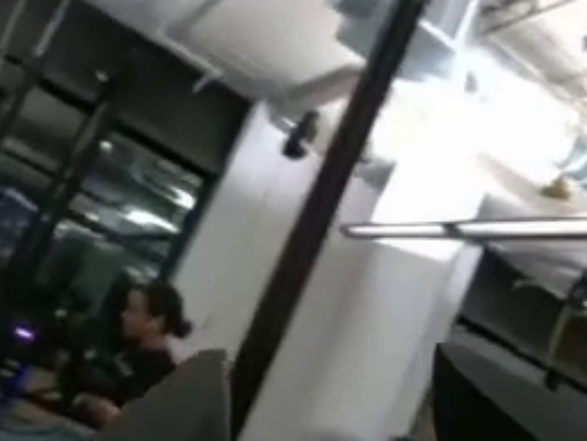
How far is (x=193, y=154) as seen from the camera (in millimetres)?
5208

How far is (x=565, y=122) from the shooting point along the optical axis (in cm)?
361.6

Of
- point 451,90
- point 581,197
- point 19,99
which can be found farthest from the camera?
point 19,99

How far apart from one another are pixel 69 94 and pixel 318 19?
1746 millimetres

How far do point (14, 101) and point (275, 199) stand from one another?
1875mm

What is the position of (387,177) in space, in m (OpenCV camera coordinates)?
(0.617, -0.284, 4.981)

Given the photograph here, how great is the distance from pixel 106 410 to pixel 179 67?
132.21 inches

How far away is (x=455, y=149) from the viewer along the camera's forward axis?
13.433ft

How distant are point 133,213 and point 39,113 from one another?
895 mm

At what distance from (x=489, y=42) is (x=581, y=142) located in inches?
25.65

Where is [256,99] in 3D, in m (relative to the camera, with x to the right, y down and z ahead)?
(-0.271, -0.873, 5.411)

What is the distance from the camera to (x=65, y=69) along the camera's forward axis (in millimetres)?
4863

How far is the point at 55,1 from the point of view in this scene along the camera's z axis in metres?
4.880

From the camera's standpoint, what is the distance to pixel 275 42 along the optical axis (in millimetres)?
4718

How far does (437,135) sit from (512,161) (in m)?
0.422

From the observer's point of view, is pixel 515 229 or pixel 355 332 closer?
pixel 515 229

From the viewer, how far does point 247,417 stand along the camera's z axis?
84.4cm

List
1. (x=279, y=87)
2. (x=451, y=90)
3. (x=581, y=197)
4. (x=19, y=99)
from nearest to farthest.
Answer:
(x=451, y=90) → (x=581, y=197) → (x=19, y=99) → (x=279, y=87)

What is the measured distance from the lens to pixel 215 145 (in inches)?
207.97

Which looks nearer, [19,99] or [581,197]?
[581,197]

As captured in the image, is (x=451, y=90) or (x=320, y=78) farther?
(x=320, y=78)

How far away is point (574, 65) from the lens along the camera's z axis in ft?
11.370

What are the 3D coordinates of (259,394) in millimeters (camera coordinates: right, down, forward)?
(-41, 203, 857)
